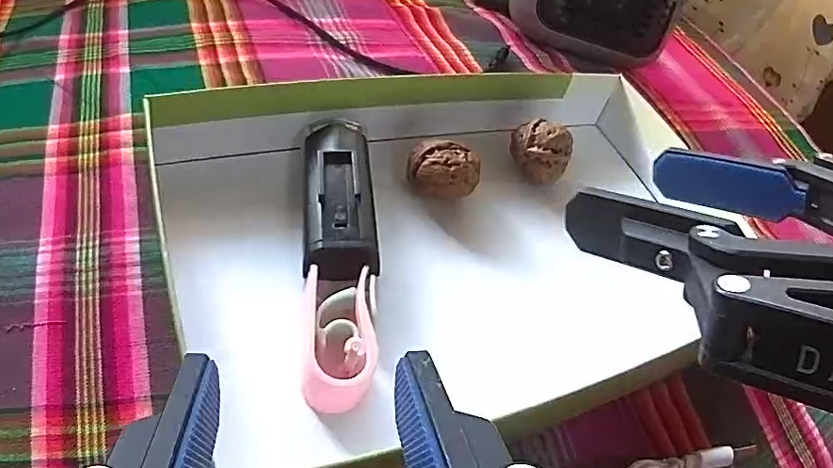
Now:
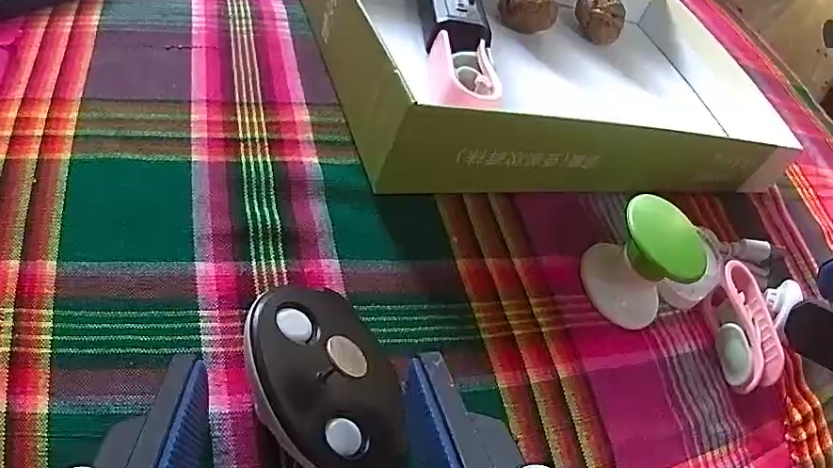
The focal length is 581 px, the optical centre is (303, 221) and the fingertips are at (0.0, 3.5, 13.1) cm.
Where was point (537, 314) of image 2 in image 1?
out of view
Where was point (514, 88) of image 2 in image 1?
[416, 307]
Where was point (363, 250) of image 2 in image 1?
out of view
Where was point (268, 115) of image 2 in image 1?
[109, 421]
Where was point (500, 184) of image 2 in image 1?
out of view
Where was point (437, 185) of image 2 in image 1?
out of view
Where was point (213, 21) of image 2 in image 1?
[57, 279]
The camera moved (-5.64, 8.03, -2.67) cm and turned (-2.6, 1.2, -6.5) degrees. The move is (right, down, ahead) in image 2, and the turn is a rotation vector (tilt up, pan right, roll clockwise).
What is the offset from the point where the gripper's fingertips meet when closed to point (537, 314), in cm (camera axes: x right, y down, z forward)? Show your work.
Match in image 1: out of view, so can't triangulate
Estimated depth: about 16.1 cm
Right of the camera: about 6.9 cm
Down from the camera: about 2.8 cm
From the fingertips = (right, down, depth) - fingertips = (6.9, 2.8, 16.1) - (0.0, 3.5, 13.1) = (6.9, -0.7, 3.0) cm
Between the fingers? no
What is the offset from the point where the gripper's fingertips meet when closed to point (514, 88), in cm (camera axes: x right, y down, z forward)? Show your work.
Match in image 1: (416, 307)
Lens distortion: small
With the camera's turn undone = (416, 307) rotated by (2.6, -1.2, 6.5) degrees = (394, 291)
Disparity in y = 291 - 88 = 203 px
Pixels from centre = 291 - 221 = 70 px
Depth = (focal length * move down - pixels from centre * move ahead) / disparity = (581 * 8.03 - 70 * (-2.67)) / 203 = (4665.43 - (-186.9)) / 203 = 4852.33 / 203 = 23.9 cm
Right of the camera: about 9.3 cm
Down from the camera: about -5.8 cm
From the fingertips = (right, down, depth) - fingertips = (9.3, -5.8, 23.9) - (0.0, 3.5, 13.1) = (9.3, -9.3, 10.8) cm
Between the fingers? no
